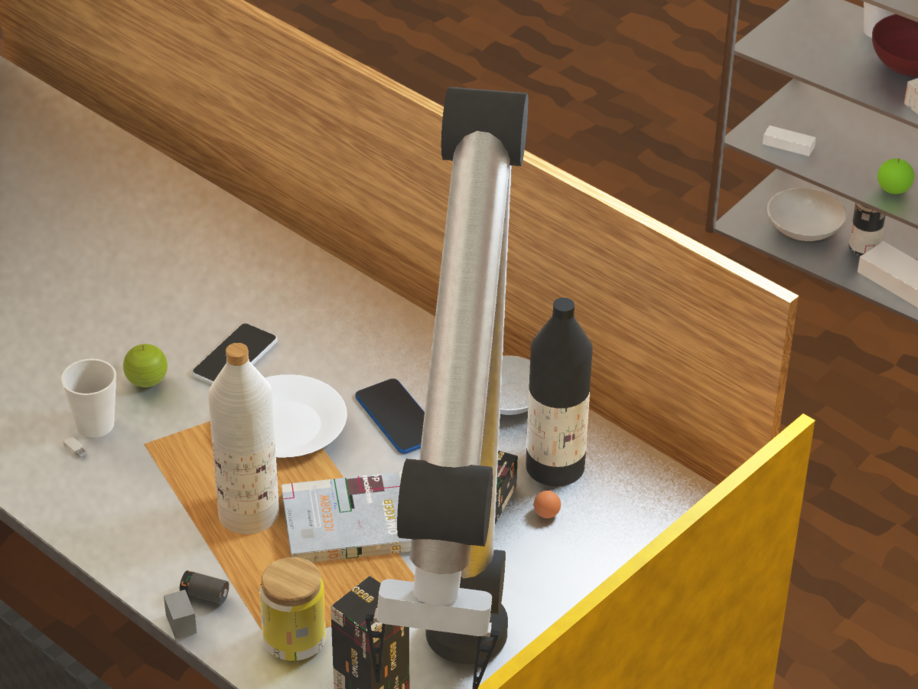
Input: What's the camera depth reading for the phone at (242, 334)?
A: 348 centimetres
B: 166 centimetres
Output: A
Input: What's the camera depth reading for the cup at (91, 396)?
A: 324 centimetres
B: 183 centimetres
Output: A
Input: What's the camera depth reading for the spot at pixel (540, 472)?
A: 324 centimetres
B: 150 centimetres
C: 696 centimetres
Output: A
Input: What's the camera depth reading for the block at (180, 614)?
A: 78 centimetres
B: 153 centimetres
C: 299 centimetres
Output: C
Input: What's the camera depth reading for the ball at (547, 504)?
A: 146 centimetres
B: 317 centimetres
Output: B
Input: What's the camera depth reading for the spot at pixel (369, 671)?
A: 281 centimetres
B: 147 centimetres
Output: A
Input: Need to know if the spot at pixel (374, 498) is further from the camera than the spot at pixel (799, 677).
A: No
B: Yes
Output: A
